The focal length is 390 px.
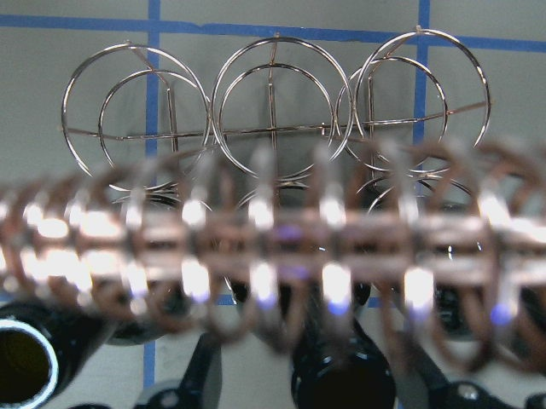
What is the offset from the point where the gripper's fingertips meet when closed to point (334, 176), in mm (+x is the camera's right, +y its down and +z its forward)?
(40, -82, 193)

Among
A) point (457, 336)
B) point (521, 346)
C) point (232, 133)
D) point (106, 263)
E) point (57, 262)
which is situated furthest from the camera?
point (232, 133)

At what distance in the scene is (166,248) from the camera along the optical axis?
0.314 ft

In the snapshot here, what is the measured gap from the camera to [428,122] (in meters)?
0.354

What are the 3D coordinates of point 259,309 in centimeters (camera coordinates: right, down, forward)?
(-0.8, 4.6, 16.8)

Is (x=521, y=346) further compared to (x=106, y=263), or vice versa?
(x=521, y=346)

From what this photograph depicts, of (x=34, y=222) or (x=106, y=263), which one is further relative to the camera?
(x=34, y=222)

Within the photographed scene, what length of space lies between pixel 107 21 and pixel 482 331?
356 millimetres

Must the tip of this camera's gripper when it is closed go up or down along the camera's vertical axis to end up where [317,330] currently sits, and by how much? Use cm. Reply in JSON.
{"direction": "up", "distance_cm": 2.2}

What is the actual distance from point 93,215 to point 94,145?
28.2cm

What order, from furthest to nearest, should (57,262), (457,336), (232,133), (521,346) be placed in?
(232,133) → (457,336) → (521,346) → (57,262)

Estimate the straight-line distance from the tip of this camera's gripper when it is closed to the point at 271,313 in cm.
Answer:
2.0

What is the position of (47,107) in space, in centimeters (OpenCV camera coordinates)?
(-19.9, -8.1, 33.8)

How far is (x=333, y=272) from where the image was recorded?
114mm

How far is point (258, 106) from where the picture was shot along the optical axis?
13.65 inches

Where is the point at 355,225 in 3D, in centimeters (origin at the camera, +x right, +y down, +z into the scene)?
(2.4, 0.7, 12.4)

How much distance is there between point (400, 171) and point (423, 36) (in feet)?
0.400

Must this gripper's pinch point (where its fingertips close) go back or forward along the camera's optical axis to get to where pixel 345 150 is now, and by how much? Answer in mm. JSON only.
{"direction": "forward", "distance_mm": 191}

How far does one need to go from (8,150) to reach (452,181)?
38.5cm

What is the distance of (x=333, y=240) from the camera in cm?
12.2

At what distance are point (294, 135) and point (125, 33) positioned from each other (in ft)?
0.553

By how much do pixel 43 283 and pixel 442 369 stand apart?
36.5cm

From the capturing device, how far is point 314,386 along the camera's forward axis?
0.104 m

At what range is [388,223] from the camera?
0.410 ft

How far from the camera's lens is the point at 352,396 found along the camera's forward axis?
104mm

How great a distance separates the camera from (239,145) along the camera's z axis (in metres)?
0.349
